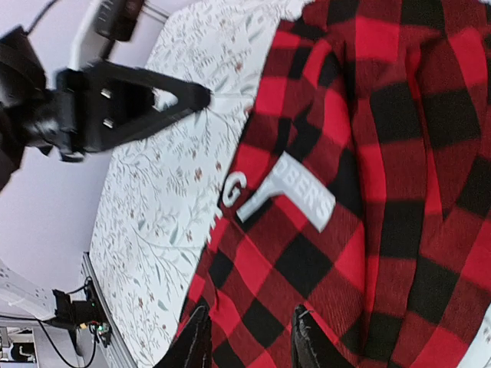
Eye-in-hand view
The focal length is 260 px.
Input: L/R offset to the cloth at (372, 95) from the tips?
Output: 8.4 centimetres right, more or less.
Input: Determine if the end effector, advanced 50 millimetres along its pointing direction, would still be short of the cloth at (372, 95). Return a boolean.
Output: True
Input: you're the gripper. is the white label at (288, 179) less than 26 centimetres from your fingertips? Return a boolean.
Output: True
